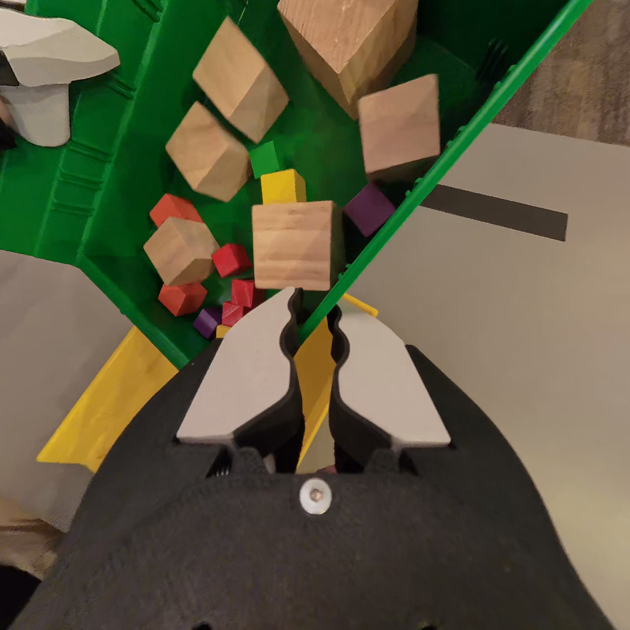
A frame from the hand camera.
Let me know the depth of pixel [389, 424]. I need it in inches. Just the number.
2.6
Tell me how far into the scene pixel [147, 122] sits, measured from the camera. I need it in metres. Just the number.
0.187
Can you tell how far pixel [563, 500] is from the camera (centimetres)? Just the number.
29.0
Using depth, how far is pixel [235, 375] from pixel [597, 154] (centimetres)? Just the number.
62.5
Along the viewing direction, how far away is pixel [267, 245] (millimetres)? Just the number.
159
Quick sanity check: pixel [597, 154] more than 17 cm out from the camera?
Yes.
